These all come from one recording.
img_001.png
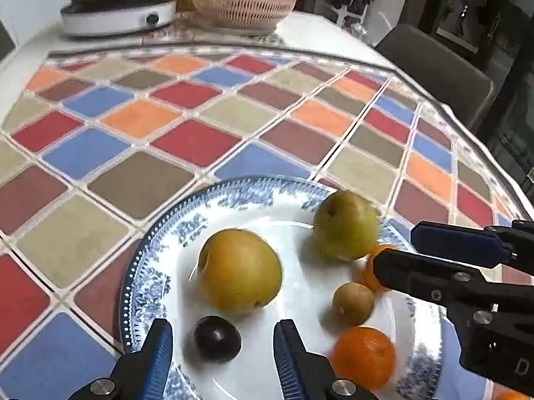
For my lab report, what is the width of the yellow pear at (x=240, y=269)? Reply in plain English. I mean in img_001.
5 cm
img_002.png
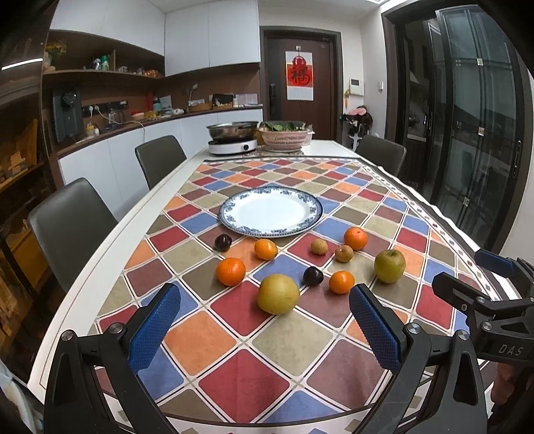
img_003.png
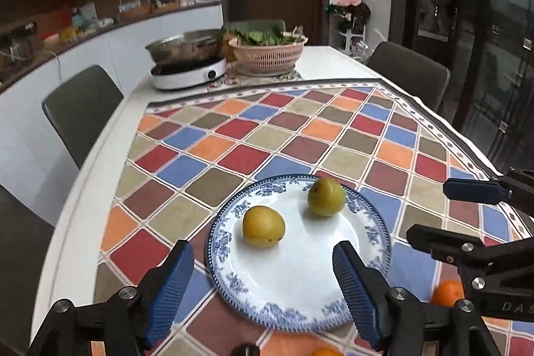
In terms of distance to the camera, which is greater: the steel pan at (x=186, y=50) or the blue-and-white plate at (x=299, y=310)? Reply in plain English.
That's the steel pan.
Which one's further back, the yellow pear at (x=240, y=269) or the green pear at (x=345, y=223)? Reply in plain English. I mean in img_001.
The green pear is the more distant one.
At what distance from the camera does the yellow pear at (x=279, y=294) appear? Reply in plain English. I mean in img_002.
21 cm, roughly.
